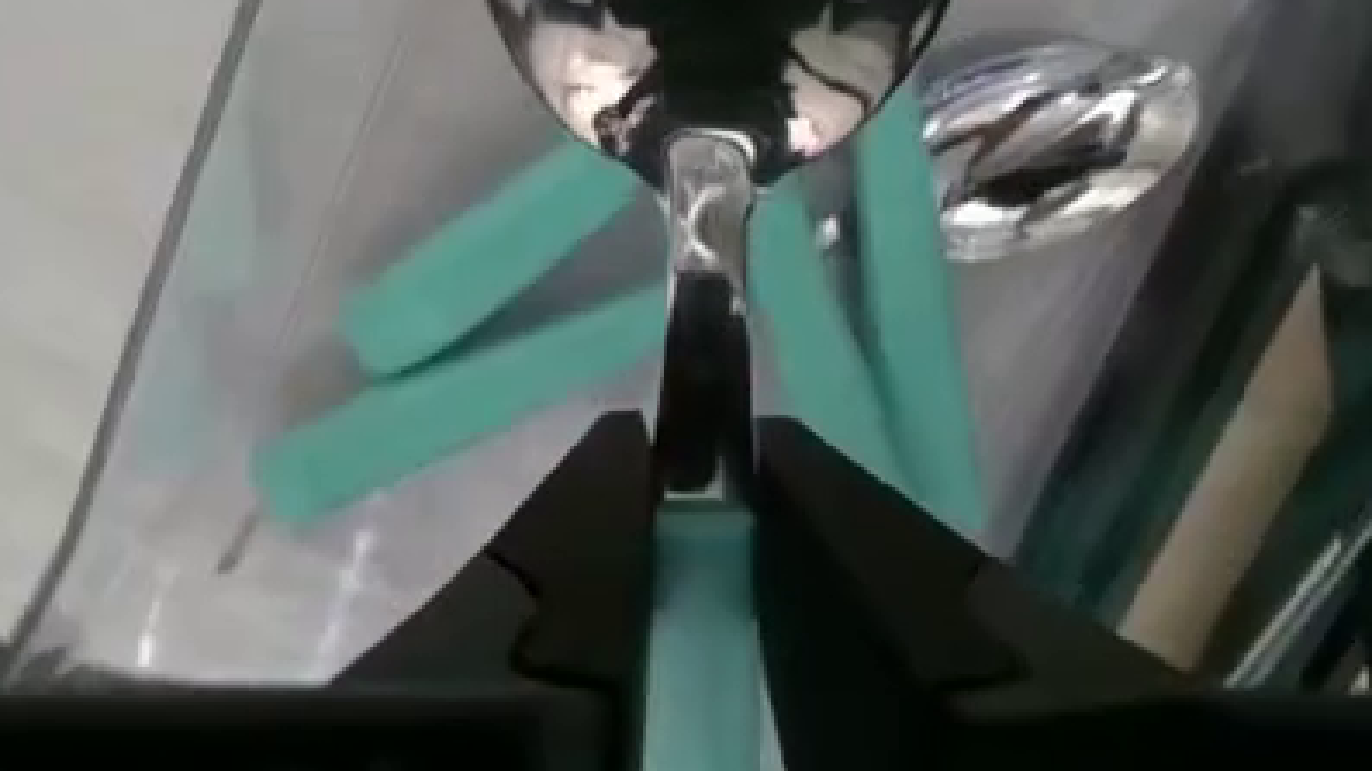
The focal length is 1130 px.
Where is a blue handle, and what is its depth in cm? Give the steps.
Pixel: (468, 267)
Opposite edges: (457, 218), (513, 293)
Apparent span = sqrt((513 - 457)^2 + (293 - 218)^2) = 94 px
Actual span ≈ 1.8 cm
Distance from the camera = focal length * actual span / apparent span = 1130 * 1.8 / 94 = 21.6 cm
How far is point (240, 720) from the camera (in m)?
0.034
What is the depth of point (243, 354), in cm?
24.9
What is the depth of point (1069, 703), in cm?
5.7
